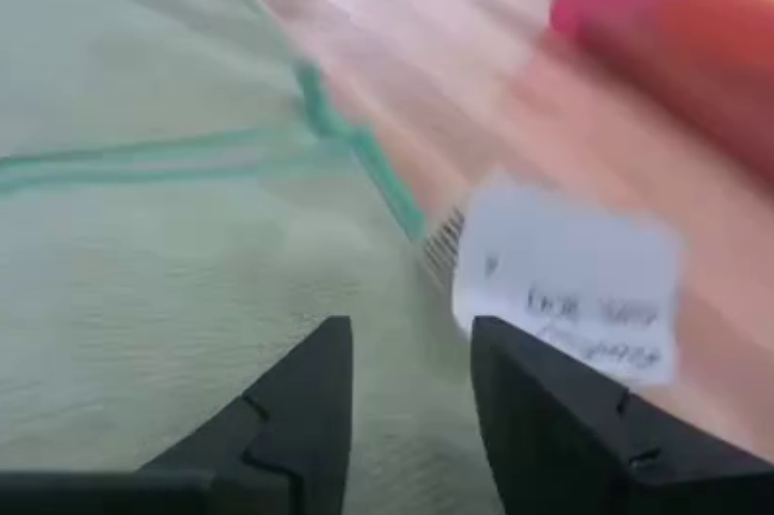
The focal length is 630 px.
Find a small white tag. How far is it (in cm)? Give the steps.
Pixel: (567, 272)
Edges: (458, 248), (674, 311)
Span in pixels = √((674 - 458)² + (311 - 248)²) = 225 px
Physical span ≈ 4.7 cm
Depth = focal length × physical span / span in pixels = 630 × 4.7 / 225 = 13.2 cm
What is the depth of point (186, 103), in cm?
21.0
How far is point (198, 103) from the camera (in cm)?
21.2
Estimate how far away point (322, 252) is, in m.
0.168
